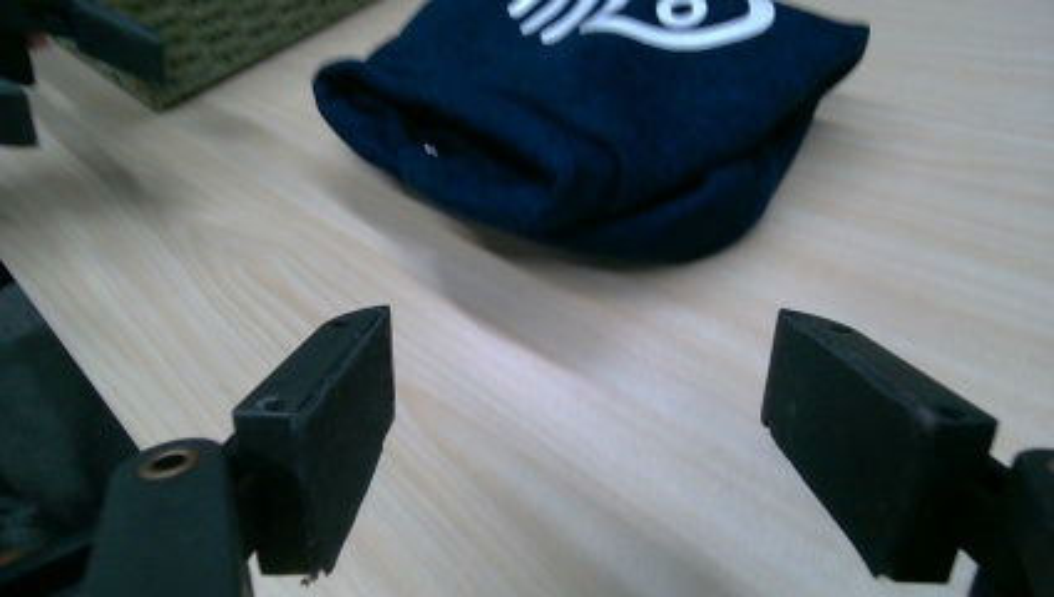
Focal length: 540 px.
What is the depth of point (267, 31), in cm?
36.9
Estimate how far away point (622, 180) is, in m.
0.166
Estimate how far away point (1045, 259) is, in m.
0.168
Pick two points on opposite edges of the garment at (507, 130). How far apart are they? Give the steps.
True span ~ 19.2 cm
Edge pixels: (334, 130), (806, 130)
Apparent span = 806 - 334 = 472 px
